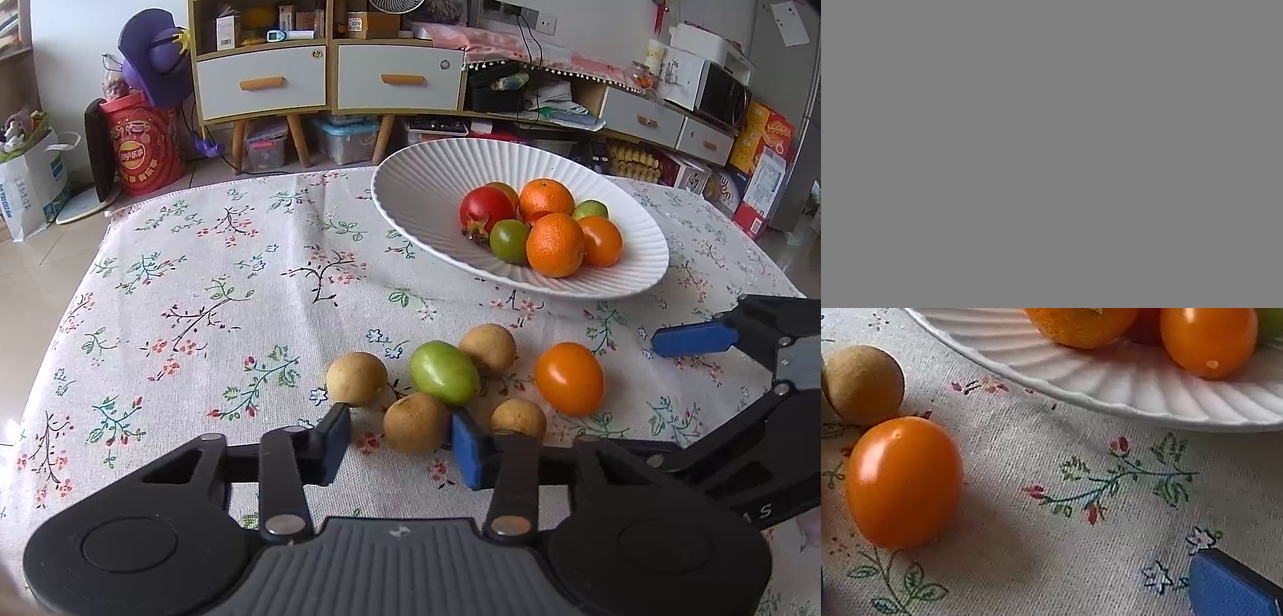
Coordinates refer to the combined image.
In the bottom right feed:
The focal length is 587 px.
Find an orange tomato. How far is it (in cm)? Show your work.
Position in the image: (903, 479)
Endpoints: (888, 419), (919, 544)
Span in pixels = √((919 - 888)² + (544 - 419)²) = 129 px
Real span ≈ 3.4 cm
Depth = focal length × real span / span in pixels = 587 × 3.4 / 129 = 15.5 cm
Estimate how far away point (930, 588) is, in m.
0.149
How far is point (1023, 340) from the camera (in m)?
0.171
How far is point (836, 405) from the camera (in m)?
0.175
